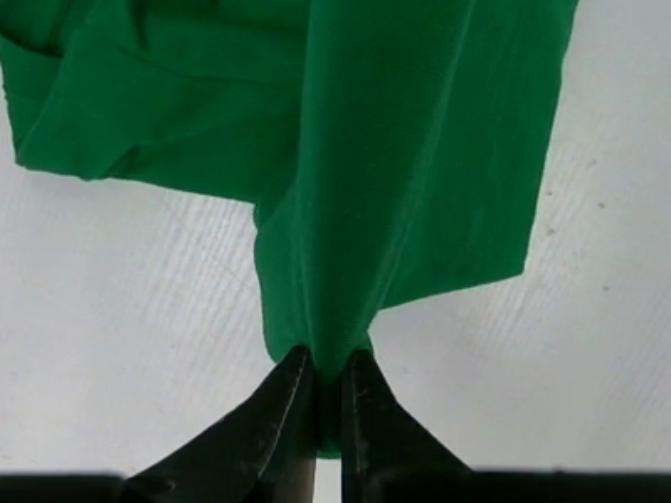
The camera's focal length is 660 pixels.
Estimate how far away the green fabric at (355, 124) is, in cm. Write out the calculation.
Actual size ~ 22.8 cm
Endpoints: (14, 124), (550, 124)
Size in the image = 550 - 14 = 536 px
Distance = focal length * actual size / size in the image = 660 * 22.8 / 536 = 28.1 cm
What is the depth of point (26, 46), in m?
0.267
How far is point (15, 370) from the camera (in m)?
0.313
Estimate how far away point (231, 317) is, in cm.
30.8
